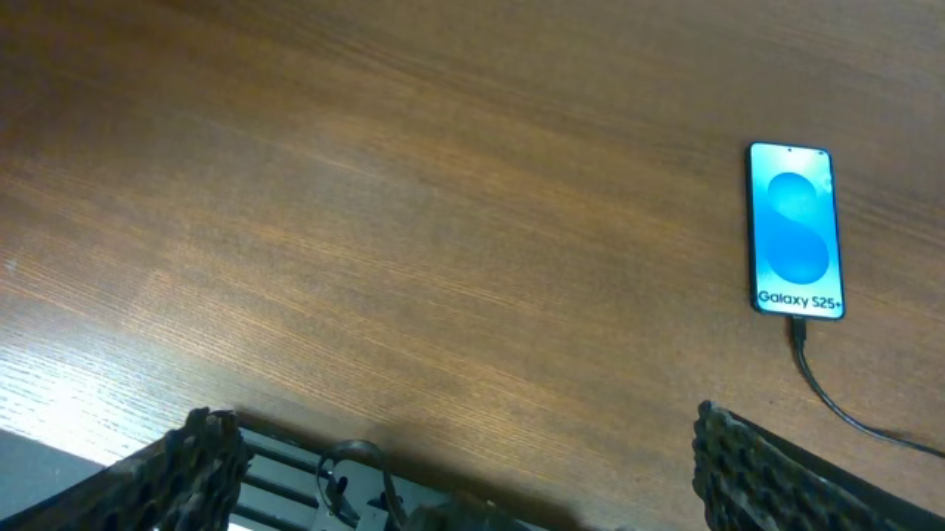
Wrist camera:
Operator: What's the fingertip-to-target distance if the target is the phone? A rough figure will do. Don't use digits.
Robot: Forty-four centimetres.
